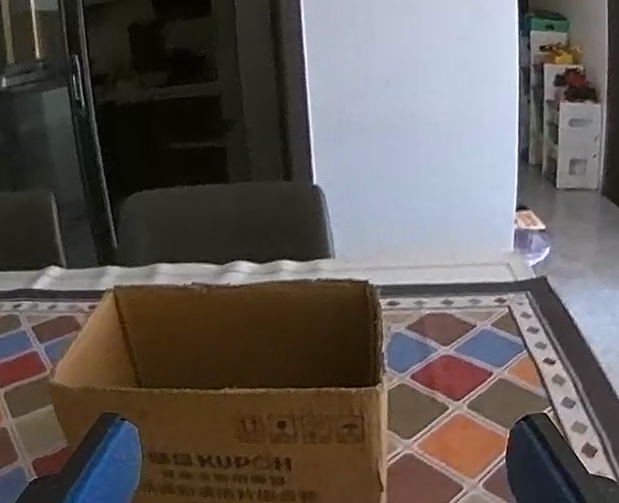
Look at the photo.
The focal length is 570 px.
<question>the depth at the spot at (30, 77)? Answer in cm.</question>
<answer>The depth is 171 cm.</answer>
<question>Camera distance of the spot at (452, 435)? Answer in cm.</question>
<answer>It's roughly 49 cm from the lens.</answer>
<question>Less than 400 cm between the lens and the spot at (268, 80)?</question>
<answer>Yes</answer>
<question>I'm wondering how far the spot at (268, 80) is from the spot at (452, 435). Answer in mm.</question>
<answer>1393 mm or so.</answer>
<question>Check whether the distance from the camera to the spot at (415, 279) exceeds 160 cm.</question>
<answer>No</answer>
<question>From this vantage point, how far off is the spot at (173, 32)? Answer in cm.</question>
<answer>About 312 cm.</answer>
